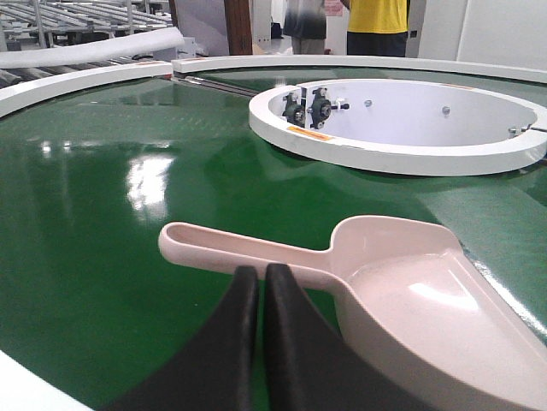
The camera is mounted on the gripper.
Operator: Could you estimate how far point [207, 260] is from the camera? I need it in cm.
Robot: Somewhere near 26.8 centimetres.
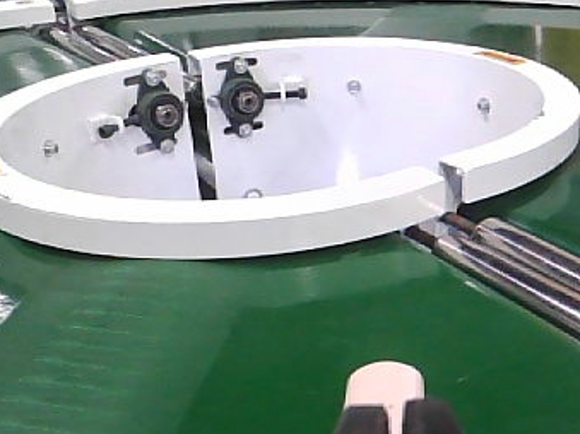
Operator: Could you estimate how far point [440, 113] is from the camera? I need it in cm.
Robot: Somewhere near 108.1 centimetres.
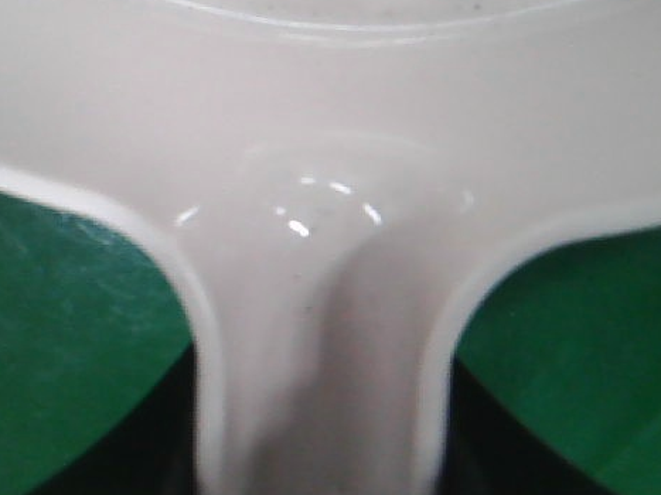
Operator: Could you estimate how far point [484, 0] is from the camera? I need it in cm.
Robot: Somewhere near 11.8 centimetres.
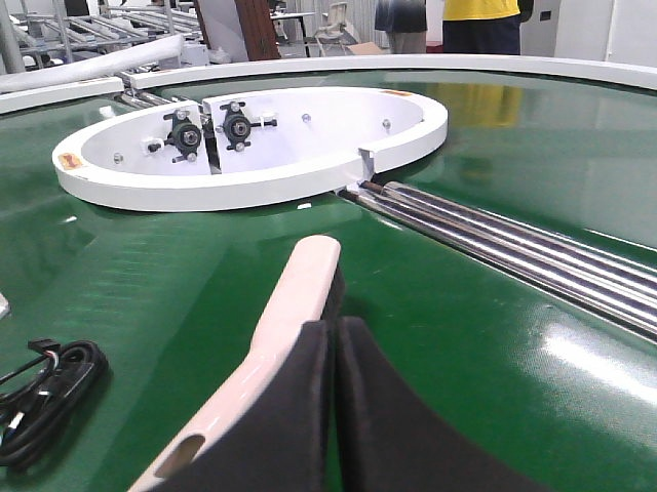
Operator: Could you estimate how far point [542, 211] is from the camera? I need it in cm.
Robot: Somewhere near 56.6 centimetres.
